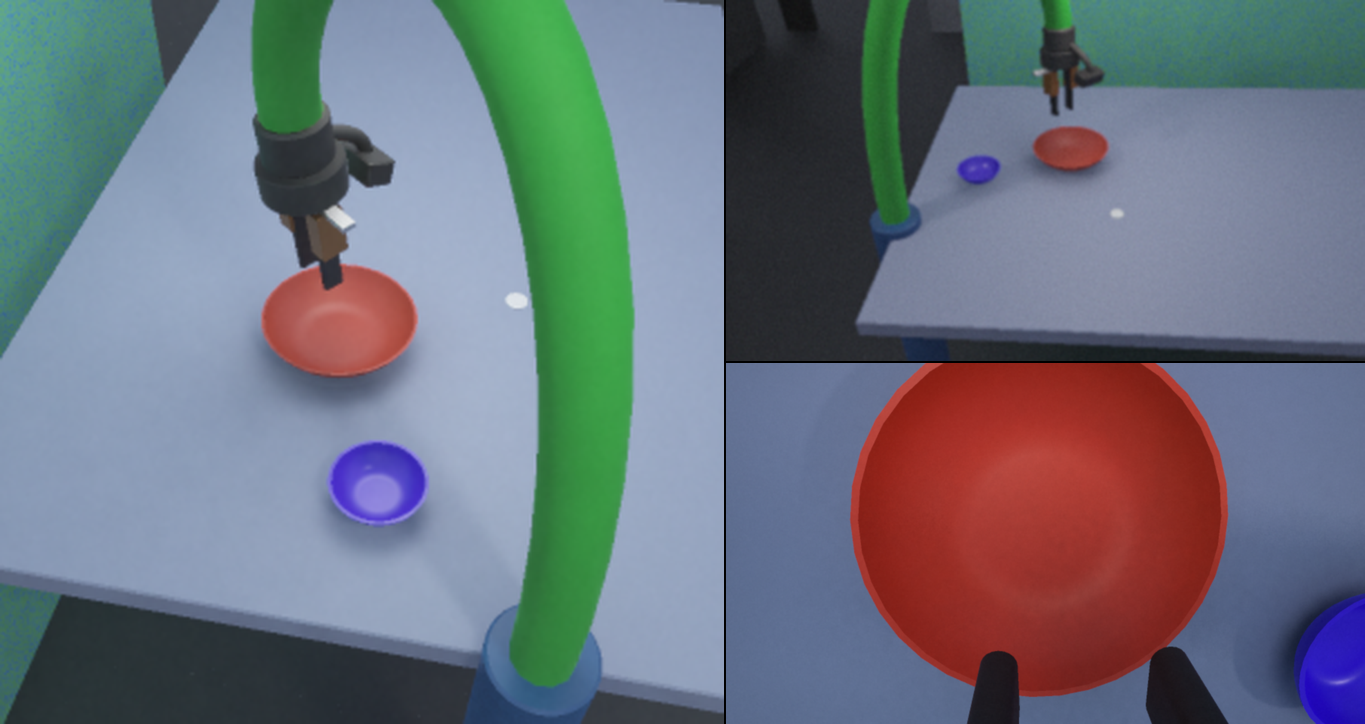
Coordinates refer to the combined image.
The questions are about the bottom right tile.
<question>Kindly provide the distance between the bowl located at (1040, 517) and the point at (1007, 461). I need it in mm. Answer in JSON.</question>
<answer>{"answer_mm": 31}</answer>
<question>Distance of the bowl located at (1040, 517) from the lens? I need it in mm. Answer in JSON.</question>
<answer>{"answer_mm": 182}</answer>
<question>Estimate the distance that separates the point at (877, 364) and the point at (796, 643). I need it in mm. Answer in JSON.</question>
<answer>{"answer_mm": 146}</answer>
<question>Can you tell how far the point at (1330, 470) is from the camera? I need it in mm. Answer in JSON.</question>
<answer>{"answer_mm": 193}</answer>
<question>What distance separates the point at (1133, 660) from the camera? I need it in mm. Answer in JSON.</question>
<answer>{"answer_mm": 172}</answer>
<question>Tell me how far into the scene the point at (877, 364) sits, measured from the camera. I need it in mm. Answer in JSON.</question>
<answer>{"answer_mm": 164}</answer>
